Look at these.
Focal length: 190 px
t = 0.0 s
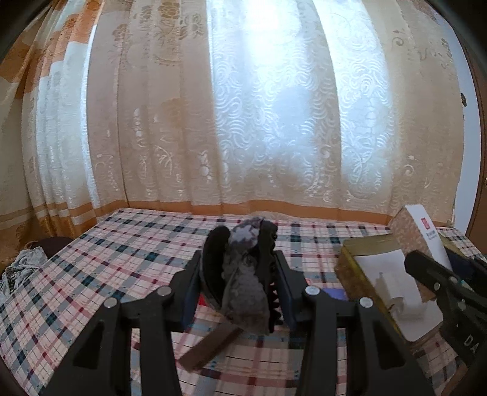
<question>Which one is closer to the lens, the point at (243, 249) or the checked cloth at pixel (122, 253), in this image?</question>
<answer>the point at (243, 249)</answer>
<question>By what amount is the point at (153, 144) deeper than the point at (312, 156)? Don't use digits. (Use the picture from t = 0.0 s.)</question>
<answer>six centimetres</answer>
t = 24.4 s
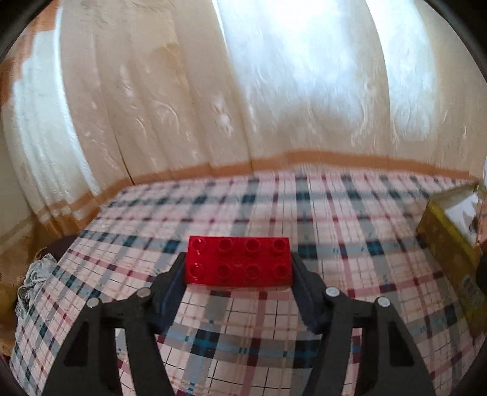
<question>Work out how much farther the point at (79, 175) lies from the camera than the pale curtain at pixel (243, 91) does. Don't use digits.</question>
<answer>fifteen centimetres</answer>
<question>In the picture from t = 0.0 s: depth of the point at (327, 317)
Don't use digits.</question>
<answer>six centimetres</answer>
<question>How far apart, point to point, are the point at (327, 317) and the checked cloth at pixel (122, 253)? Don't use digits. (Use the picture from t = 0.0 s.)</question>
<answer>thirty-seven centimetres</answer>
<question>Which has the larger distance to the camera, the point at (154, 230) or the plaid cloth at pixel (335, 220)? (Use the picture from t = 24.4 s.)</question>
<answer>the point at (154, 230)</answer>
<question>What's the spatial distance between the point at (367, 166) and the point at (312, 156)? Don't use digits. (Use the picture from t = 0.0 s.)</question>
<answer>thirteen centimetres</answer>
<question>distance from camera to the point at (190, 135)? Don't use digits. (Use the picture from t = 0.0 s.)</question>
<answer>thirty-eight centimetres</answer>
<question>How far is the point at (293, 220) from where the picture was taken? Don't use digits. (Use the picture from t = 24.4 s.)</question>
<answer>twenty-three centimetres</answer>
